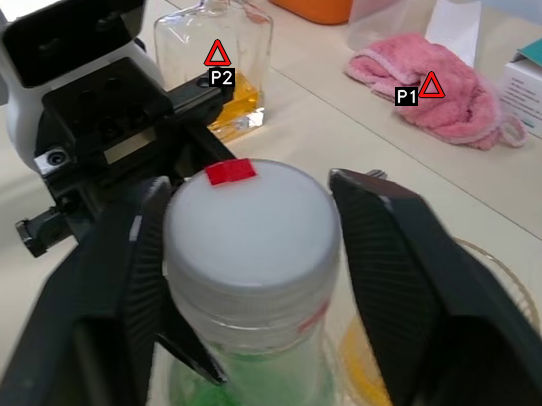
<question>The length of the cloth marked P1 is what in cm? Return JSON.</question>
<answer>{"result_cm": 16.6}</answer>
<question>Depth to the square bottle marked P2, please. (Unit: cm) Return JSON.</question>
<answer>{"result_cm": 34.3}</answer>
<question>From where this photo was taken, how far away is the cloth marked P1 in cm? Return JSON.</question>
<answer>{"result_cm": 40.1}</answer>
